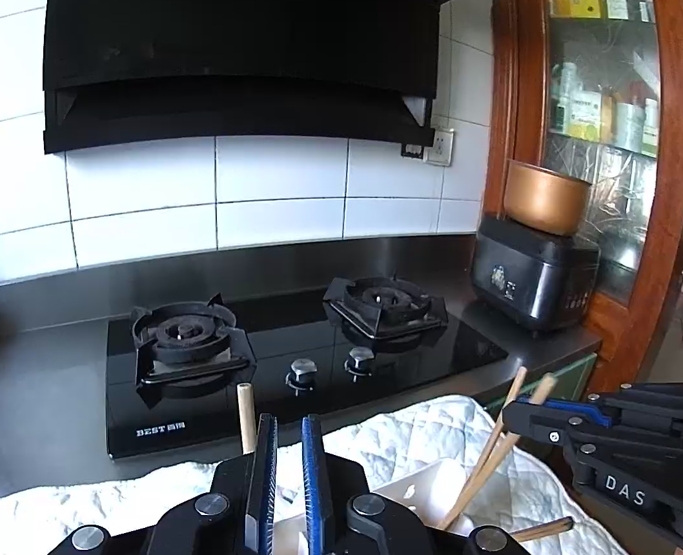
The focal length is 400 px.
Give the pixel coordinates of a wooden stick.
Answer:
(244, 419)

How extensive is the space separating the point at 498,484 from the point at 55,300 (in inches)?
35.87

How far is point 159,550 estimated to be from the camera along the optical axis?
5.2cm

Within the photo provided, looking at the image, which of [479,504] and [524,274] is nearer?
[479,504]

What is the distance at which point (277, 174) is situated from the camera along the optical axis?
3.021 ft

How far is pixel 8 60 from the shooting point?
0.518 m

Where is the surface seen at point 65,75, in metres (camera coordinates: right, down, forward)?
(-0.491, -0.404, 0.543)

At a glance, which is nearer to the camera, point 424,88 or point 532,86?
point 424,88

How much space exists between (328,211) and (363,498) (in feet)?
3.187

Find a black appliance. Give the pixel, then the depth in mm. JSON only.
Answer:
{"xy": [534, 290], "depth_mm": 851}

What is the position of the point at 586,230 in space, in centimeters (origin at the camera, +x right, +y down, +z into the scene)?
(73.6, -16.1, 102.6)

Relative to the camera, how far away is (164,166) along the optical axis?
786mm

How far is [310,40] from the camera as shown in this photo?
29.65 inches

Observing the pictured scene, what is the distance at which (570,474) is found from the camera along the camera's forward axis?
1004 mm

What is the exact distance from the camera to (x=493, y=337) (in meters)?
0.854

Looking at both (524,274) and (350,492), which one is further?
(524,274)

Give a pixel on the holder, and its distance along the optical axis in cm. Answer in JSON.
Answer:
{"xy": [405, 486], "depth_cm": 27.0}

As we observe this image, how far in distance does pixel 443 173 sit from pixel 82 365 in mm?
1069

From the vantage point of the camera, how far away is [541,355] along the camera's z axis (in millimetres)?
798

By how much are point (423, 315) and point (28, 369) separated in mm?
825
